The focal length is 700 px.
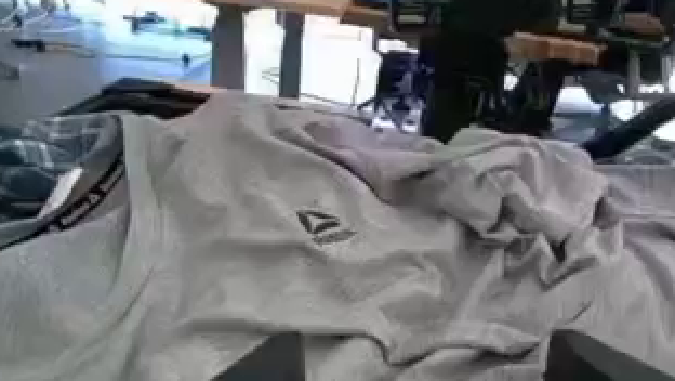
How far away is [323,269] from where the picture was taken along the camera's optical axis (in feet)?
1.33

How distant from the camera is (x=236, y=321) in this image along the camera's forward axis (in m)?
0.35

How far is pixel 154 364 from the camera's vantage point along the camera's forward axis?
0.32 meters

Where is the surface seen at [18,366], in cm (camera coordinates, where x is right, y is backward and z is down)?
(-14.3, -31.6, 8.0)

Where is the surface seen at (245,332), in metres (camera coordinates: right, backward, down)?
(-0.045, -0.346, 0.071)

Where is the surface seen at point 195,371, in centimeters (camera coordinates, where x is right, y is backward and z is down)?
(-6.5, -31.9, 8.3)

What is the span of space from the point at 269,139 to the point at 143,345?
0.608 feet

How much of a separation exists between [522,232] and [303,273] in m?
0.14

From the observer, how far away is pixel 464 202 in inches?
17.97

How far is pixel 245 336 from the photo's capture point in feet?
1.13

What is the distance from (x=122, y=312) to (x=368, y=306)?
0.426ft

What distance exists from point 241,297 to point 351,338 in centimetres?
6.3

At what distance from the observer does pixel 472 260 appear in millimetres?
422

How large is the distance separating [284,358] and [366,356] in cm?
25.1

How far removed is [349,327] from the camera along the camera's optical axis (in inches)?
14.00

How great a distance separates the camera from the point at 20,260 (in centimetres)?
38.6

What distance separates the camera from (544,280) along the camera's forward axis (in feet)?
1.28

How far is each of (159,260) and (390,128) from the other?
0.705ft
